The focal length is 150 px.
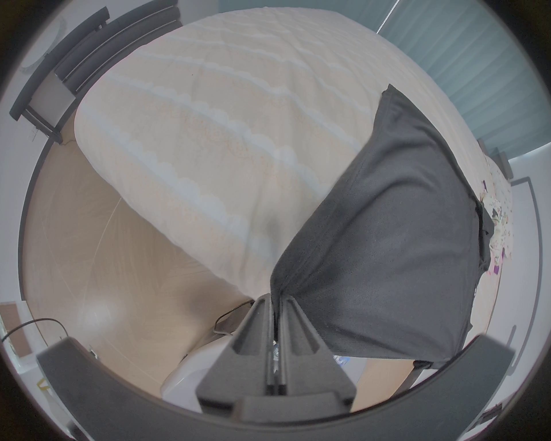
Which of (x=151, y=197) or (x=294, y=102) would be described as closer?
(x=151, y=197)

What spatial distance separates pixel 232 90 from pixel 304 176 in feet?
0.438

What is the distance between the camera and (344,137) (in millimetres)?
147

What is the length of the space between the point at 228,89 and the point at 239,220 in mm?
152

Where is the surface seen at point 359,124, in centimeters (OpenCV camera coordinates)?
(10.7, -12.1, 15.4)

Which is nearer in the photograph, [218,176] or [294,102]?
[218,176]

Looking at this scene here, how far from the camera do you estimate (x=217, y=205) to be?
0.391ft

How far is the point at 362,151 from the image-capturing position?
14.1 centimetres

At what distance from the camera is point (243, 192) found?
122 millimetres

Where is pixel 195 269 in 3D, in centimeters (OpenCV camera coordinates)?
(-29.8, 18.5, 50.3)

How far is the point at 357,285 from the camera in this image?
0.123 m

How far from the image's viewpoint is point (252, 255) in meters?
0.121

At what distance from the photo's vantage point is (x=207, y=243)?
0.120 meters

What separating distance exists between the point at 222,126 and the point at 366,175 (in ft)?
0.495

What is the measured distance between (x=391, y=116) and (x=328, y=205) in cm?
19.7

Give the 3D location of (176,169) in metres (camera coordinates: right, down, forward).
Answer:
(-0.089, -0.046, 0.117)

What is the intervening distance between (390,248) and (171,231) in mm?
220

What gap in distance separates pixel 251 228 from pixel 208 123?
0.113 meters

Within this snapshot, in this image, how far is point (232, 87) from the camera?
0.439 ft

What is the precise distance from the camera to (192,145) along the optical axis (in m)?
0.120
